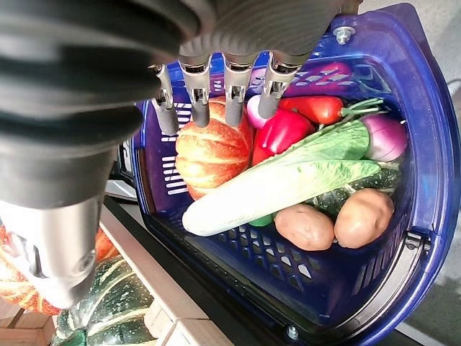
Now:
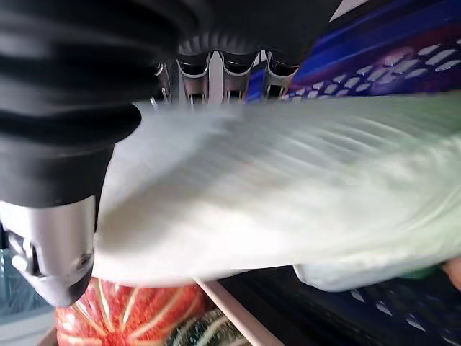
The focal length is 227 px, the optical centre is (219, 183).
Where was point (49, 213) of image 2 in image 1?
on the gripper
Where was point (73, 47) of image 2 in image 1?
on the gripper
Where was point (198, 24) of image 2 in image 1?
on the gripper
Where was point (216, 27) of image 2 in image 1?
on the gripper
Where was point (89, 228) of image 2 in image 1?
on the gripper
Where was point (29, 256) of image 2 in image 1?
on the gripper
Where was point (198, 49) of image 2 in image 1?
on the gripper
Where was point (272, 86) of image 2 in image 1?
on the gripper
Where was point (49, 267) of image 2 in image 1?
on the gripper
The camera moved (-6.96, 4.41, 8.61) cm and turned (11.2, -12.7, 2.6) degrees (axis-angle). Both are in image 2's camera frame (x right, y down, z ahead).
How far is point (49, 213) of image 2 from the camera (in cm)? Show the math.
Same point in image 1: it moves with the camera, so can't triangulate
Estimated depth ≈ 5.8 cm
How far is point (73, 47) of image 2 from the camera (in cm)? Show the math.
Same point in image 1: it moves with the camera, so can't triangulate
Estimated depth ≈ 4.3 cm
